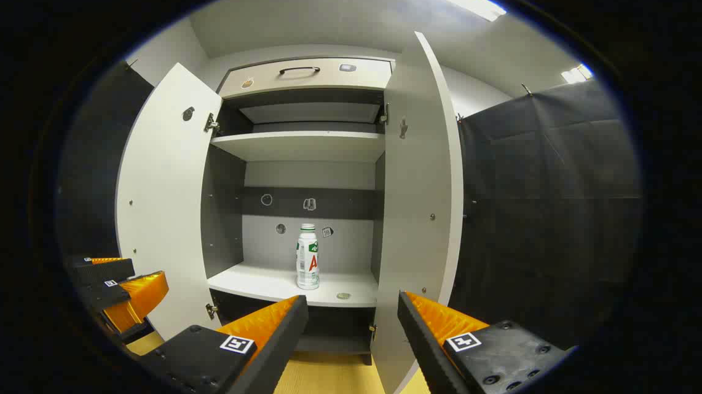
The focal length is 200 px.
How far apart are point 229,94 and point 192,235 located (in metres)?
0.464

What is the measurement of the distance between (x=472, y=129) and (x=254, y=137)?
1255 millimetres

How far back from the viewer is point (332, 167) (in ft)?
2.405

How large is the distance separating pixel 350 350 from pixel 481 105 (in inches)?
91.44

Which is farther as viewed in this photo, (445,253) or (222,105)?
(222,105)

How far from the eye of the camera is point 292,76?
0.444 metres

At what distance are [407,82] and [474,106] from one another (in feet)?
5.702

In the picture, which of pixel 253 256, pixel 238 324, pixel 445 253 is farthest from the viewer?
pixel 253 256

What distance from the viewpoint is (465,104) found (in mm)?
1393

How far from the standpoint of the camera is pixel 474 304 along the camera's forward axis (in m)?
0.799

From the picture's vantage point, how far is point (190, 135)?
338 millimetres

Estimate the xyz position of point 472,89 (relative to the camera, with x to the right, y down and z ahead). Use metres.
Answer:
(1.324, -1.372, 1.551)

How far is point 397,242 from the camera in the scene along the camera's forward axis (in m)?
0.328

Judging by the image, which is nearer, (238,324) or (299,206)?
(238,324)

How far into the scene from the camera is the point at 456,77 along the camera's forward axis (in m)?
1.554

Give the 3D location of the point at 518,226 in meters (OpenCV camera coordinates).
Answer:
(0.803, 0.141, 0.681)

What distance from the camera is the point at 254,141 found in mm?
489

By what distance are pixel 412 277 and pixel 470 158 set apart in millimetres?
1124

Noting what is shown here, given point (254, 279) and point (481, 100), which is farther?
point (481, 100)

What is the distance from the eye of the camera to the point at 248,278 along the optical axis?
1.656ft

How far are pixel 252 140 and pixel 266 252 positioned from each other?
479 mm

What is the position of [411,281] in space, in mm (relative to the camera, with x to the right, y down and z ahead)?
(85, 133, 243)

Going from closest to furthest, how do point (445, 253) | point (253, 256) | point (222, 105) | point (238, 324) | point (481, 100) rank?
point (238, 324)
point (445, 253)
point (222, 105)
point (253, 256)
point (481, 100)
